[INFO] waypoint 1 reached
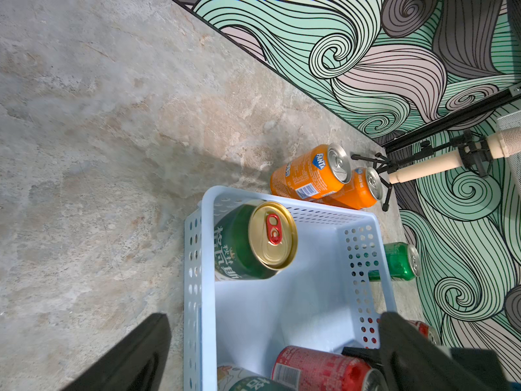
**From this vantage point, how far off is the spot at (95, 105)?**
Around 235 mm.

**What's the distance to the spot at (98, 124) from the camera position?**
Roughly 232 mm.

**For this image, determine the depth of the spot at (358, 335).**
Maybe 385 mm.

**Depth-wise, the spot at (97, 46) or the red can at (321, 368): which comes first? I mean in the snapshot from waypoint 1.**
The red can at (321, 368), by the look of it.

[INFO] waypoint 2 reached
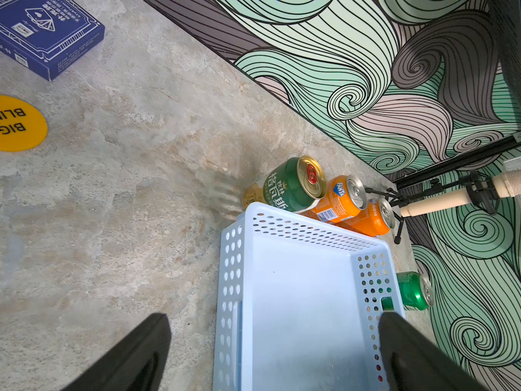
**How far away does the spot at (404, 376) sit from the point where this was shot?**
Estimated at 75 mm.

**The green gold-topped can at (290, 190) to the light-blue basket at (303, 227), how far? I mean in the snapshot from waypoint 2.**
My estimate is 68 mm.

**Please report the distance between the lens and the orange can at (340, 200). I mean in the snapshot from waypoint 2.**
The camera is 317 mm from the orange can at (340, 200).

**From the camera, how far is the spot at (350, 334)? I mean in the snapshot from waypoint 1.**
It's about 386 mm away.

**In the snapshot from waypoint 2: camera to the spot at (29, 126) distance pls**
It's roughly 211 mm from the lens.

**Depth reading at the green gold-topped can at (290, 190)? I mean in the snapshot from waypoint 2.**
I'd say 261 mm.

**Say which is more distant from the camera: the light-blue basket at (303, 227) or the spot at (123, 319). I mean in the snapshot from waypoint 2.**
Farther: the light-blue basket at (303, 227)

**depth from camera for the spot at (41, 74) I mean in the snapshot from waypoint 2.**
About 228 mm from the camera.

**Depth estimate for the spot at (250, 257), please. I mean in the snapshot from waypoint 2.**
Its depth is about 215 mm.

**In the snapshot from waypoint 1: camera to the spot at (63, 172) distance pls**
205 mm from the camera.

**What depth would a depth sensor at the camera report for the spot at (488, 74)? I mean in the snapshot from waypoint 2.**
The depth is 471 mm.

